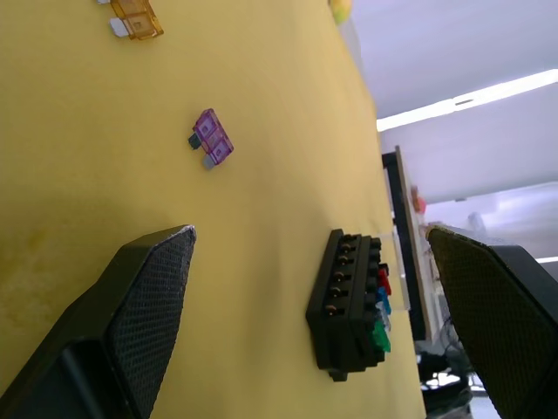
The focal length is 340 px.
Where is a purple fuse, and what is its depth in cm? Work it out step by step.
Pixel: (210, 135)
Endpoints: (198, 120), (221, 162)
Size in pixels = sqrt((221 - 198)^2 + (162 - 120)^2) = 48 px
Actual size ≈ 1.7 cm
Depth = focal length * actual size / size in pixels = 340 * 1.7 / 48 = 12.0 cm
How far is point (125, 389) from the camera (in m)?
0.060
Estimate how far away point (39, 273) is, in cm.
6.5
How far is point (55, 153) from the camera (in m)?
0.073
